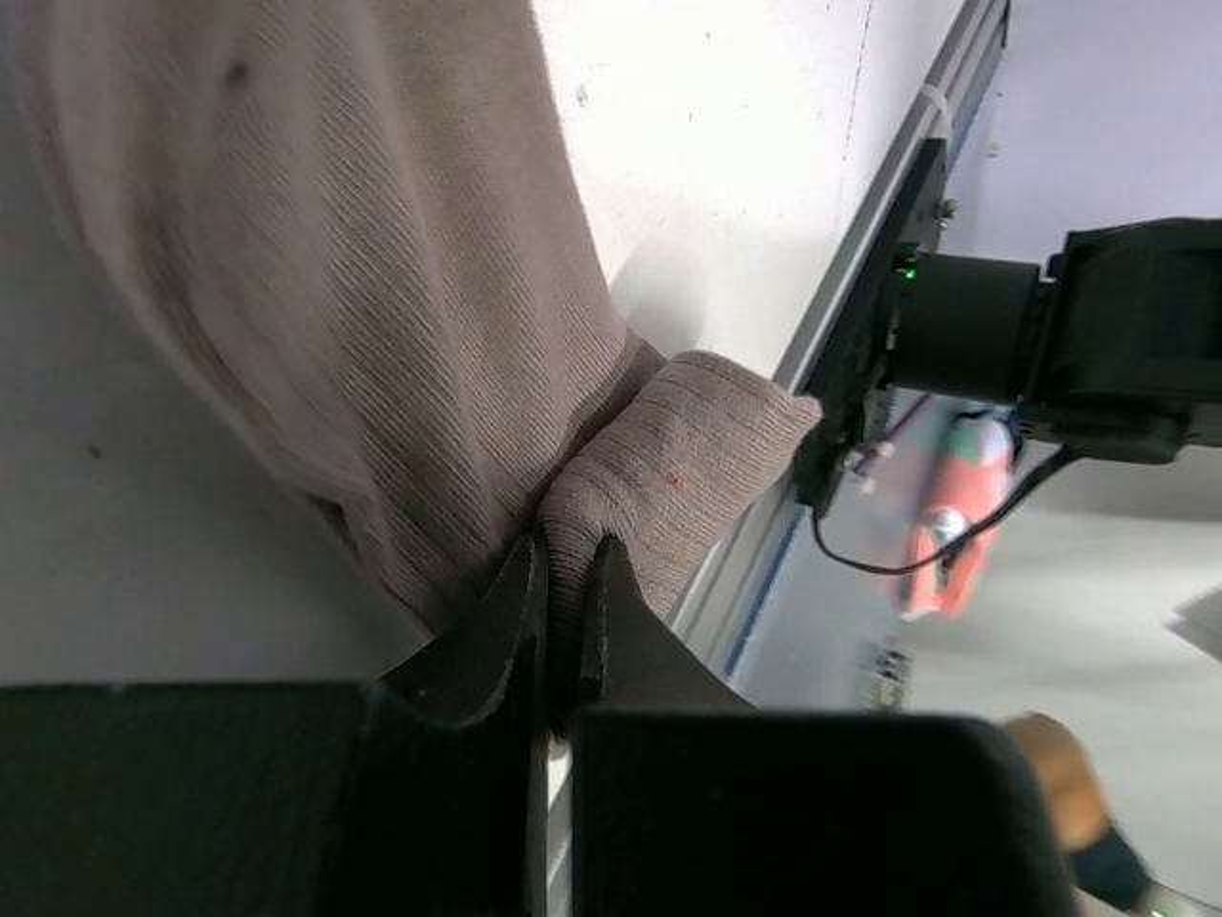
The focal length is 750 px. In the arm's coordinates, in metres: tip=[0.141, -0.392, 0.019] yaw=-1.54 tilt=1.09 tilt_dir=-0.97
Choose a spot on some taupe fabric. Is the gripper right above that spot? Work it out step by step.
Taupe fabric: at (319, 191)
Spot straight below the gripper: (522, 534)
Error right in the picture ≈ -0.048 m
Error up in the picture ≈ 0.070 m
Picture right, in the arm's axes = (cos(yaw), sin(yaw)) = (cos(-1.54), sin(-1.54)) = (0.031, -1.000)
Picture up, in the arm's axes = (-sin(yaw), cos(yaw)) = (1.000, 0.031)
Move = error right × picture right + error up × picture up = -0.048 × (0.031, -1.000) + 0.070 × (1.000, 0.031) = (0.069, 0.050) m
Target = tip + move = (0.141, -0.392) + (0.069, 0.050) = (0.210, -0.342) m
Distance to move = √(0.069² + 0.050²) = 0.085 m
Lined up (within 0.02 m)? 0.085 ≥ 0.02, so no
